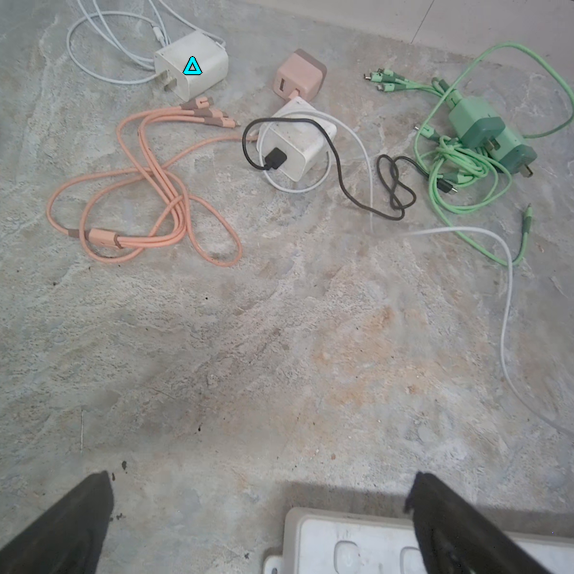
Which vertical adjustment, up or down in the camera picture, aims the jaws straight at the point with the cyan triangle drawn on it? Up.
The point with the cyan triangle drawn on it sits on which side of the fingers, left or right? Left.
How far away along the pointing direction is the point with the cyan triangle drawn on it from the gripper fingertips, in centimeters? Around 31.2 centimeters.
